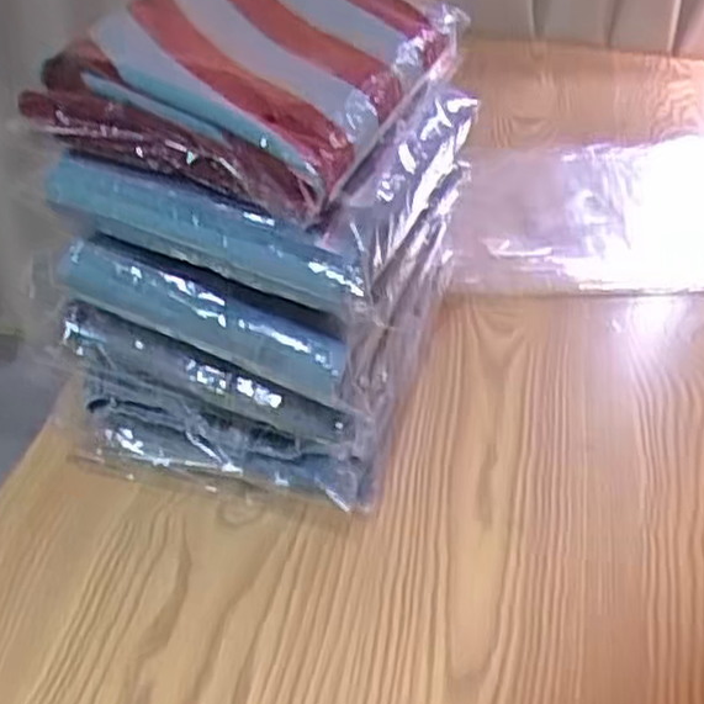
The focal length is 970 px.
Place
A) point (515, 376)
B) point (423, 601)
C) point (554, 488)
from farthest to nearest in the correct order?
point (515, 376) → point (554, 488) → point (423, 601)

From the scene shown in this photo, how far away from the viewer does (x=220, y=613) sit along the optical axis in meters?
0.576

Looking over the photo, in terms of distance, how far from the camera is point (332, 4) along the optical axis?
0.624 meters

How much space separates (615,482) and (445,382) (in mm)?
151

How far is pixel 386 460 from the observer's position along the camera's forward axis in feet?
2.239

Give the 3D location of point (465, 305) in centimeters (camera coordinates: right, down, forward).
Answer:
(10.0, -4.1, 85.3)

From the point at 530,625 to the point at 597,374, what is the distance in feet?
0.868

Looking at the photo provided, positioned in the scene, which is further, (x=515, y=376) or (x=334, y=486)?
(x=515, y=376)

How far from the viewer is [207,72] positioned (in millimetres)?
527

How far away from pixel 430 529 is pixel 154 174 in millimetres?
289

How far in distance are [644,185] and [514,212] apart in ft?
0.555

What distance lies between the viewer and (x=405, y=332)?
69.6 centimetres

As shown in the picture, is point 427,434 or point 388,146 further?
point 427,434

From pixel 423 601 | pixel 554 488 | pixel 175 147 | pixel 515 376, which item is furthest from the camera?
pixel 515 376

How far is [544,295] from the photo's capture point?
87.5 centimetres

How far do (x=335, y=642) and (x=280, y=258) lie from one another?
227 mm

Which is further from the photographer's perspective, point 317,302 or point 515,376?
point 515,376

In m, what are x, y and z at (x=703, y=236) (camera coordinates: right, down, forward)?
(0.361, -0.119, 0.991)

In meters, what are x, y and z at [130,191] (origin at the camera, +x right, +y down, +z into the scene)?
(-0.115, -0.083, 0.516)

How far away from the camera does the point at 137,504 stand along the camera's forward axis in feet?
2.142

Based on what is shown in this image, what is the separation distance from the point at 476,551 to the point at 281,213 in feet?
0.877

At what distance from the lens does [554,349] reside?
2.670ft

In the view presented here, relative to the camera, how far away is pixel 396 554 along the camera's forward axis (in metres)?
0.618
